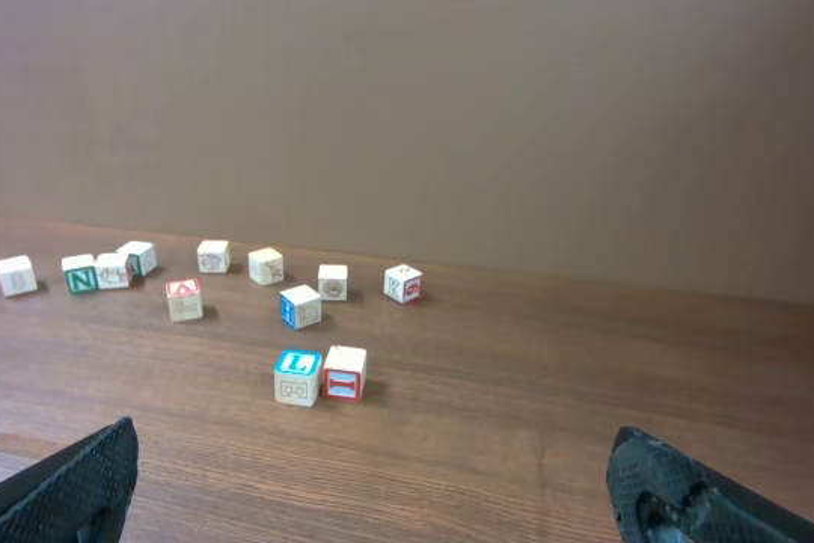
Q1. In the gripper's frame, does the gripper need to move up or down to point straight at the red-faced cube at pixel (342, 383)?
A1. down

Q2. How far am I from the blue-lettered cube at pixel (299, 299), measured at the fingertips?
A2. 38.2 centimetres

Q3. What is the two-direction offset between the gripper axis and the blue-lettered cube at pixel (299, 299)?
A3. 7.3 centimetres left, 14.9 centimetres down

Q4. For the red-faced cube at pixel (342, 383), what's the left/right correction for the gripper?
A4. 2.5 centimetres left

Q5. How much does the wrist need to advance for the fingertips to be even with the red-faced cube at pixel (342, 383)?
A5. 23.8 centimetres

